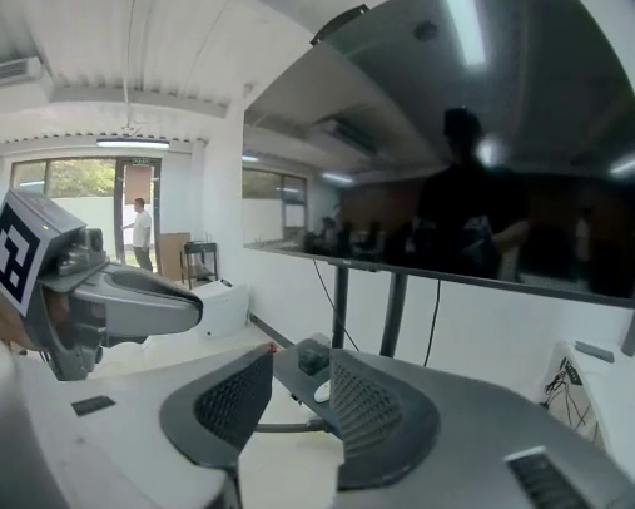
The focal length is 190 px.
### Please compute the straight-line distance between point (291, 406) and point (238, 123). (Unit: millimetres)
2820 millimetres.

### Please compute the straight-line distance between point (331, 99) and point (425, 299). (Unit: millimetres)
842 millimetres.

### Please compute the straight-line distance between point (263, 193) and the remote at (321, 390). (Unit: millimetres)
694 millimetres.

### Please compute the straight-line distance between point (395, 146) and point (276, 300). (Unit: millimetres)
1552 millimetres.

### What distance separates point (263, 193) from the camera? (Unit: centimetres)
68.5 centimetres.

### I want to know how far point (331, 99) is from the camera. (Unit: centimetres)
41.8 centimetres.

